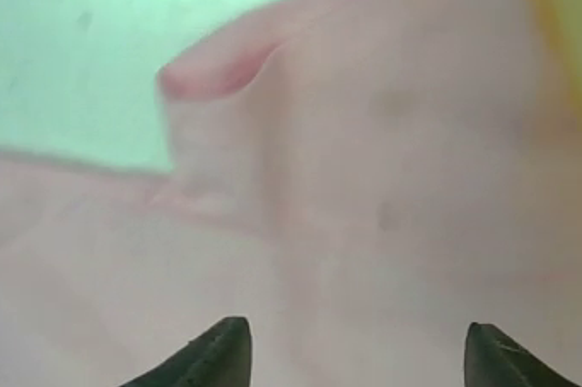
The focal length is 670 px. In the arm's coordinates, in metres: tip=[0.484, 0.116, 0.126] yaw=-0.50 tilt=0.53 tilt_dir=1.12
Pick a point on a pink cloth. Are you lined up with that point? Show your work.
Pink cloth: at (384, 184)
Spot straight below the gripper: (370, 197)
Error right in the image ≈ 0.006 m
Error up in the image ≈ 0.006 m
Image right, in the arm's axes = (cos(yaw), sin(yaw)) = (cos(-0.50), sin(-0.50)) = (0.878, -0.479)
Image up, in the arm's axes = (-sin(yaw), cos(yaw)) = (0.479, 0.878)
Move = error right · image right + error up · image up = 0.006 · (0.878, -0.479) + 0.006 · (0.479, 0.878) = (0.008, 0.002) m
New position = tip + move = (0.484, 0.116) + (0.008, 0.002) = (0.492, 0.118) m
Distance to move = √(0.008² + 0.002²) = 0.008 m
Lined up (within 0.02 m)? 0.008 < 0.02, so yes
